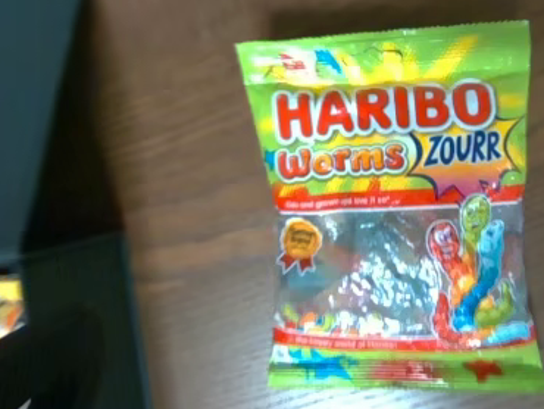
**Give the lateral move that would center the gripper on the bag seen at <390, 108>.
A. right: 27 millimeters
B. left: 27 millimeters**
A

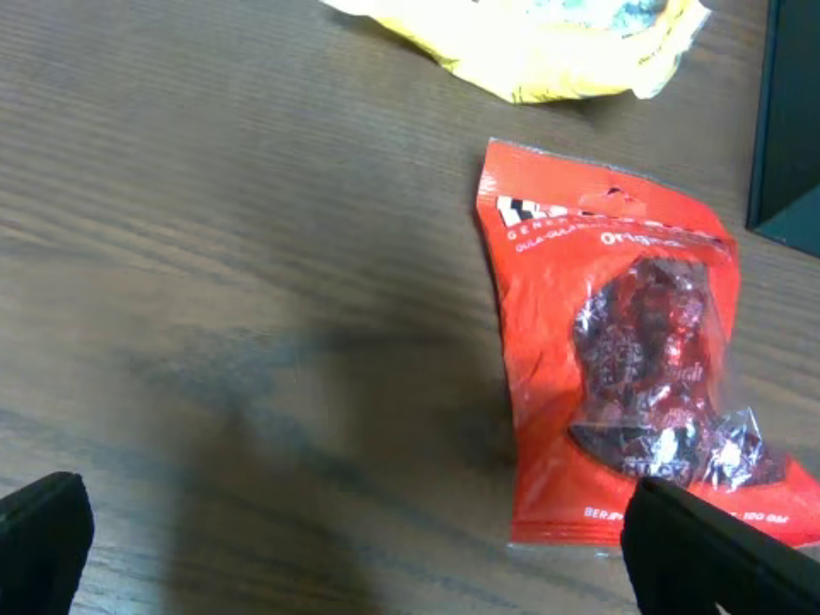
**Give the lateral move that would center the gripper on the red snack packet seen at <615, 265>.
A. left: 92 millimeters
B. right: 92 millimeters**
B

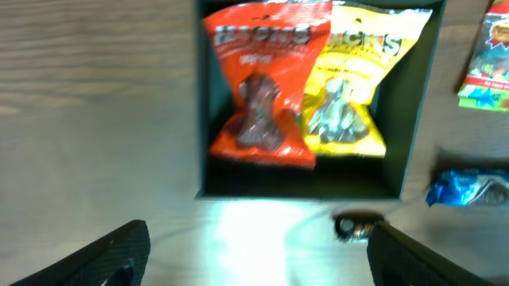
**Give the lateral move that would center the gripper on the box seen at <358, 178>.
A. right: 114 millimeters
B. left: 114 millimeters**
A

